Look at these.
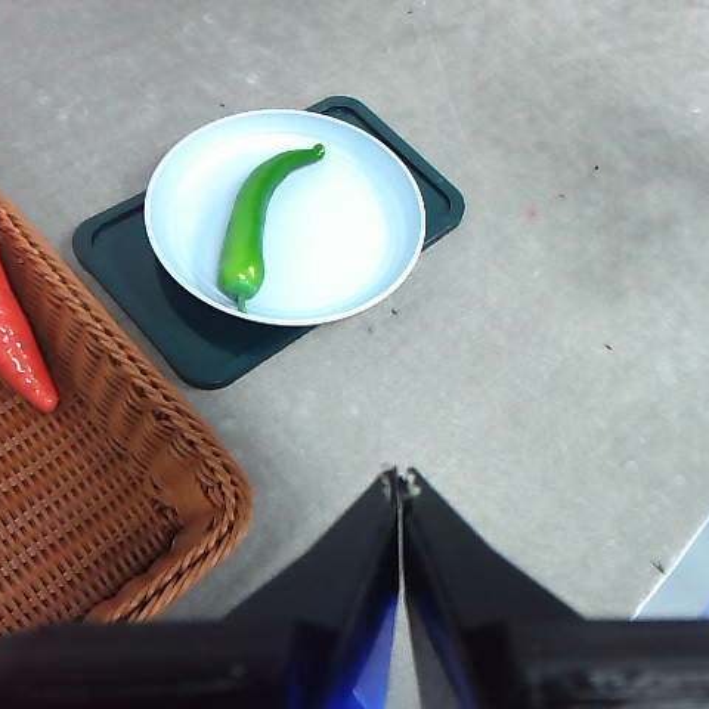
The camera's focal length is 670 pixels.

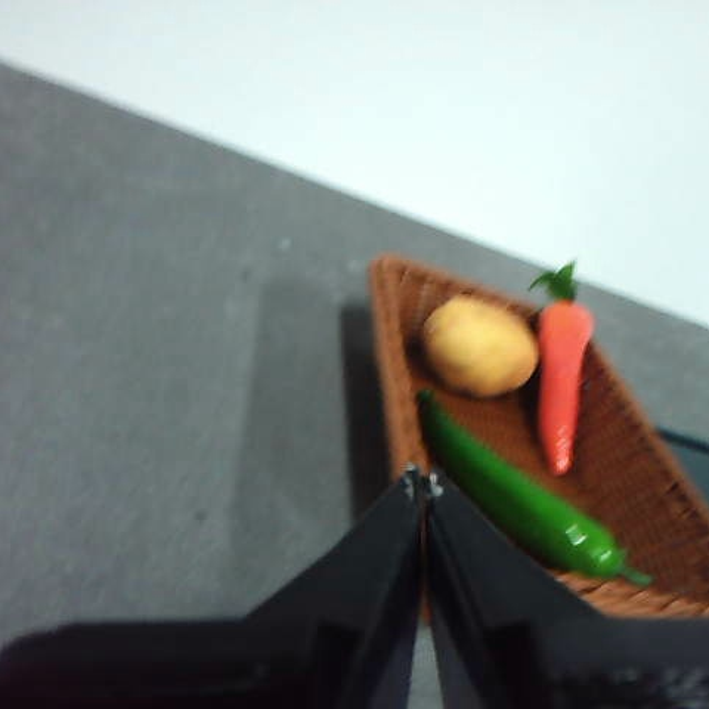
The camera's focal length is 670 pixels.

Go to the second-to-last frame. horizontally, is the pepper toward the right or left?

Left.

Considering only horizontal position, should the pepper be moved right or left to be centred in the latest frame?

Left.

